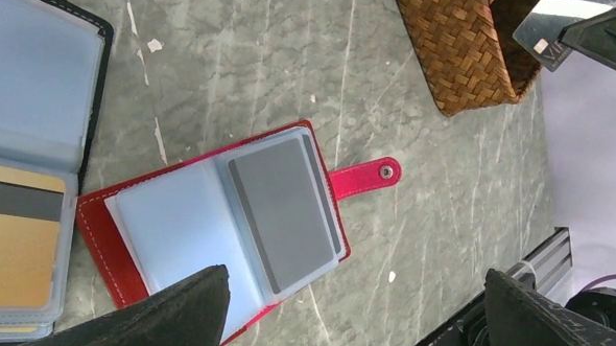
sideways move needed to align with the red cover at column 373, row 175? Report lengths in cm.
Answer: right by 0.4
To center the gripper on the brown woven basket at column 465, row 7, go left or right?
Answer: right
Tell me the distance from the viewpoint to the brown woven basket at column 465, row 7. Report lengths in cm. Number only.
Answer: 36.5
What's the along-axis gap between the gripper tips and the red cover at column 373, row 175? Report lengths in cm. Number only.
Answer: 15.5
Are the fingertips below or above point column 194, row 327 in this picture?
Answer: above
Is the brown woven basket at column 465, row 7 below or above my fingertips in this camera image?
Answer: above
